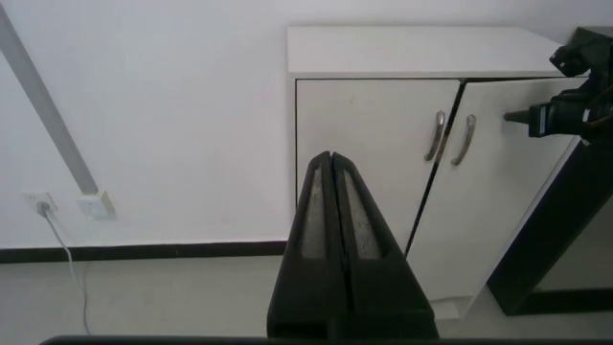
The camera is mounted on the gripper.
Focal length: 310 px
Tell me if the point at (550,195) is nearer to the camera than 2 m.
yes
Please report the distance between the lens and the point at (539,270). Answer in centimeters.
91.0 cm
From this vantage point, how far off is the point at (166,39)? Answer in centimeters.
74.6 cm
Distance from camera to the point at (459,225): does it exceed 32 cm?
yes
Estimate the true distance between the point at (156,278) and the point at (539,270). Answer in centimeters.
127.8 cm
